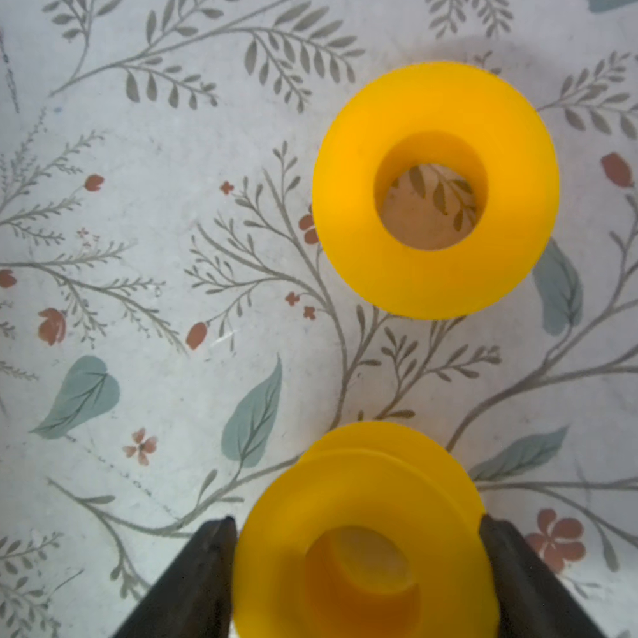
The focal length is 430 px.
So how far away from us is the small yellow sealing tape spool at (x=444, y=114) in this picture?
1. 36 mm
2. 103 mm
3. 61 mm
2
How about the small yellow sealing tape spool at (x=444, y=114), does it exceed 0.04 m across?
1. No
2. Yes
2
